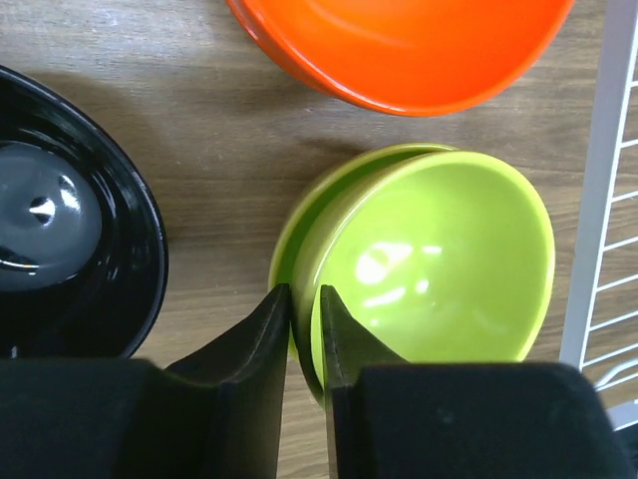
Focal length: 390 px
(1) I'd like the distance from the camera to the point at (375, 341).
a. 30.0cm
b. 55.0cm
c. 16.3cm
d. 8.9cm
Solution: d
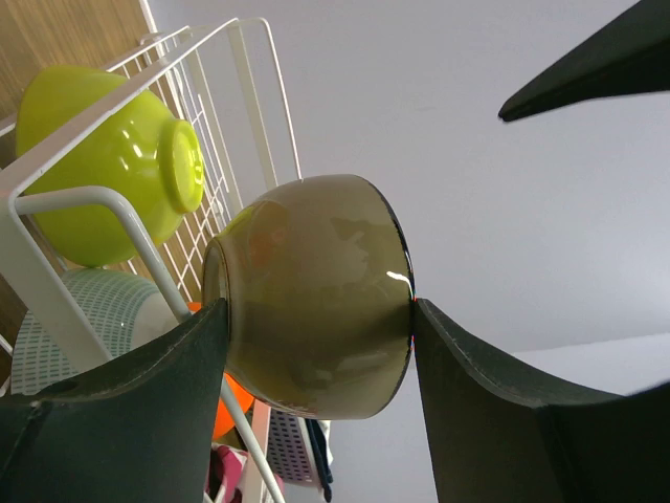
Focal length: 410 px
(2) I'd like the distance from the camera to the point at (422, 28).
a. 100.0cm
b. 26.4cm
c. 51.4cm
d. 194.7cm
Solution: c
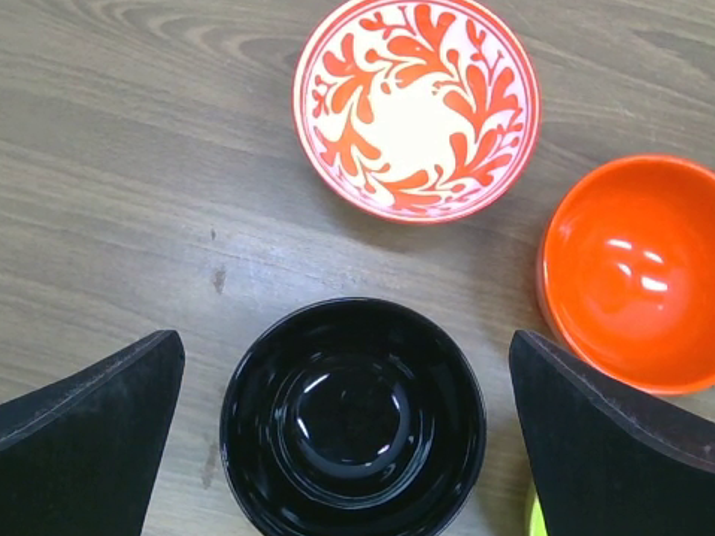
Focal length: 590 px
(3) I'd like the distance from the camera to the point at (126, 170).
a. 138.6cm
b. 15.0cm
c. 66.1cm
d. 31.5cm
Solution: d
